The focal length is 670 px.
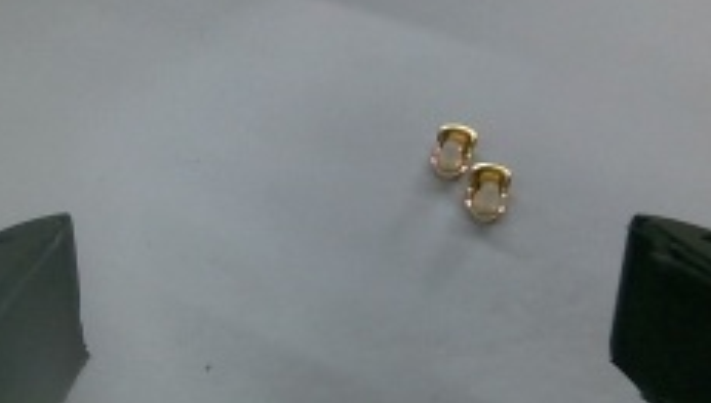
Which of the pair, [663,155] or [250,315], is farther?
[663,155]

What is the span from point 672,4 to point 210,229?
149 mm

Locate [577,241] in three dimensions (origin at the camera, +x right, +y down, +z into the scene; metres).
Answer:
(0.049, 0.009, 0.156)

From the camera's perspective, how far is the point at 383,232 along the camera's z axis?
0.156 meters

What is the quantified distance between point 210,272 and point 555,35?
0.119 m

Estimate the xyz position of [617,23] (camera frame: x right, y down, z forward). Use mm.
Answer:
(74, -51, 200)

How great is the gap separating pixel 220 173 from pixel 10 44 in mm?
84

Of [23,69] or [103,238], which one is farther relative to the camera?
[23,69]

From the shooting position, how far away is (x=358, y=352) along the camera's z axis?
0.139m

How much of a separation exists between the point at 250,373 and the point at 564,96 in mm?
109

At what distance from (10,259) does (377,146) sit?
107 millimetres

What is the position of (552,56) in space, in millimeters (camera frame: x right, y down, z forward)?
(54, -40, 191)

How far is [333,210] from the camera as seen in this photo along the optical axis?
0.159 meters

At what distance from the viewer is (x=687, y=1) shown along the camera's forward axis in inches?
8.08

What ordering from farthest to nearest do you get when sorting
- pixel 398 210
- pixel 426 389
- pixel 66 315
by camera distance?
pixel 398 210 → pixel 426 389 → pixel 66 315

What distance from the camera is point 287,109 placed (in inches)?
6.98

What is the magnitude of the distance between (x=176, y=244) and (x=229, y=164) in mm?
26

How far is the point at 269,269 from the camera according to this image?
149mm

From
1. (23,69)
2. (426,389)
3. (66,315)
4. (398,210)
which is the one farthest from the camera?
(23,69)

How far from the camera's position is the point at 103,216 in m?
0.156

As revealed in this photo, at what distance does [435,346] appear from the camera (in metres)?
0.140

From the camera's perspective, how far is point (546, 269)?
0.152 m
